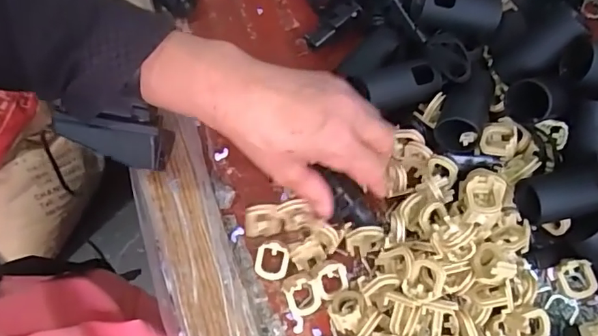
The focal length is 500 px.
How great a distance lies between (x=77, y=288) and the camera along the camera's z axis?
391 mm

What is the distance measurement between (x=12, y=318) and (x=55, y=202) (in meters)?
0.600

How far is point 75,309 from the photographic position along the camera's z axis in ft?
1.252

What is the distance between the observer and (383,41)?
39.0 centimetres

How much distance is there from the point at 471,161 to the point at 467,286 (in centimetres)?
9.1

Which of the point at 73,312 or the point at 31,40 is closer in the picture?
the point at 31,40

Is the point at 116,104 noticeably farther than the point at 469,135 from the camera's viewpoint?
No

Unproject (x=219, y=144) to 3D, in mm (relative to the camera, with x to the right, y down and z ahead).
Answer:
(-59, -17, 371)

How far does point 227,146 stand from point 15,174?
663 millimetres

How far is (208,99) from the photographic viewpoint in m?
0.280

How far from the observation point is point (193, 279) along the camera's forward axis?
12.37 inches

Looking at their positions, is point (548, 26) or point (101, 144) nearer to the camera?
point (101, 144)

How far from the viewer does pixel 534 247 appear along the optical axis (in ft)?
1.117

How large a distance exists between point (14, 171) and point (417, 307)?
80.3 centimetres

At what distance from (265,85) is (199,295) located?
0.136 meters

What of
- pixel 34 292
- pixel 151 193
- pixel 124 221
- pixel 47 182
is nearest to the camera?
pixel 151 193

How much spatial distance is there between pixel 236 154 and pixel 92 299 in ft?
0.536

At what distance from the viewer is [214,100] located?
0.280 metres

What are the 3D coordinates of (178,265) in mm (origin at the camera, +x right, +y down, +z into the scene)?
(-76, 62, 315)

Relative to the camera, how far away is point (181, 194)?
0.339 metres

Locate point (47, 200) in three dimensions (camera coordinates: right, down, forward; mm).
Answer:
(-455, 59, 900)

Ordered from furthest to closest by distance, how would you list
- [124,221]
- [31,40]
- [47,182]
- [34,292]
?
[124,221] > [47,182] > [34,292] > [31,40]

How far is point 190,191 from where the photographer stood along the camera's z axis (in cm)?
34.2
